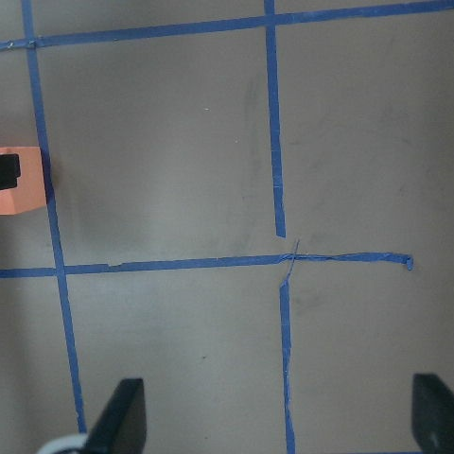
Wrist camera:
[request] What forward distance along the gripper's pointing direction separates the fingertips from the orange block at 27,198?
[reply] About 27.7 cm.
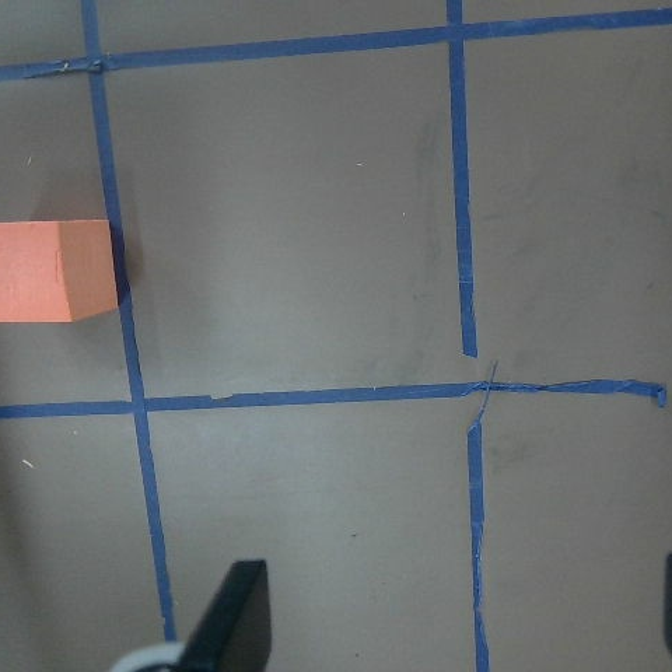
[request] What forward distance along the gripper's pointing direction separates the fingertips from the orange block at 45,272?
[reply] About 24.6 cm.
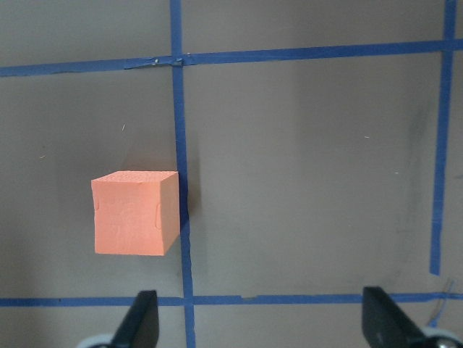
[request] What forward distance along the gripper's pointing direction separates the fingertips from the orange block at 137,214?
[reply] About 11.1 cm.
